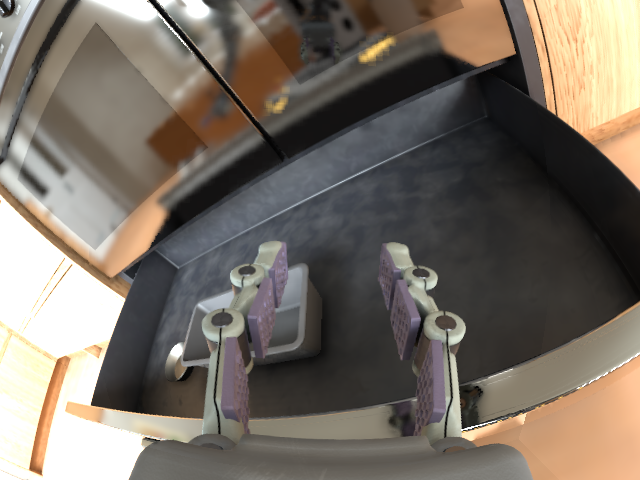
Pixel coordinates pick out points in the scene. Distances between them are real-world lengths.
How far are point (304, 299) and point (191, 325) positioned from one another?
0.789 ft

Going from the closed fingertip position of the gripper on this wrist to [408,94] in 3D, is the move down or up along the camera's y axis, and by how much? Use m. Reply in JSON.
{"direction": "up", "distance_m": 0.207}

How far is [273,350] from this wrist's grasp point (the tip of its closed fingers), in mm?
236

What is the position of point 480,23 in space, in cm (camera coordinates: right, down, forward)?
(19.9, -26.9, 25.7)

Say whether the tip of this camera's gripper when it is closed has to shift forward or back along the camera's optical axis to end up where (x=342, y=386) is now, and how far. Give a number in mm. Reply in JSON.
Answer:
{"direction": "forward", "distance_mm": 193}

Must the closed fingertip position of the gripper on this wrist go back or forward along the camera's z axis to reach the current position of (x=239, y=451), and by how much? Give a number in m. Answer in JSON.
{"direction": "back", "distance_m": 0.095}

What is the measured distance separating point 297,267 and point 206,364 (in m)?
0.221

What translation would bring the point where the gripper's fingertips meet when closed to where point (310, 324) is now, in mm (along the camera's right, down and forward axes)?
(-19, 91, 231)

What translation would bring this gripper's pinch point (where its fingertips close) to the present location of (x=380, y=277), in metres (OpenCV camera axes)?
(0.026, 0.001, 0.014)

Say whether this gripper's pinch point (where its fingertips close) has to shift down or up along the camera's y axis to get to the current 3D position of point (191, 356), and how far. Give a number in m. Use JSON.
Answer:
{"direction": "down", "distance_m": 0.177}

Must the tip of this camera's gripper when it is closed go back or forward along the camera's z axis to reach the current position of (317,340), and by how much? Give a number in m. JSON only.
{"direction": "forward", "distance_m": 0.238}

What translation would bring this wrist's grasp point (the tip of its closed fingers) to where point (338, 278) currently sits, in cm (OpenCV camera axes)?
(2.2, 4.1, 31.1)

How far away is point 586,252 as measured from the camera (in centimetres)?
24.7

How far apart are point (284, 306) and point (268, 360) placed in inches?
3.94

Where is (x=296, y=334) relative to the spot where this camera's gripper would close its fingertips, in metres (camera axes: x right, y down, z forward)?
(-0.042, 0.122, 0.283)

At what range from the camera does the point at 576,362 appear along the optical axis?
0.099 m

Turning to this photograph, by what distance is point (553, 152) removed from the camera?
0.292 meters

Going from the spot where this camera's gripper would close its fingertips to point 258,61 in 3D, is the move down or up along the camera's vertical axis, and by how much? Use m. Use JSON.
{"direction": "up", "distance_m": 0.235}

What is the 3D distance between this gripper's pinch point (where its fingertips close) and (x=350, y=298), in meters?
0.285

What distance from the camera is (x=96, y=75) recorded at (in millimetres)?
286
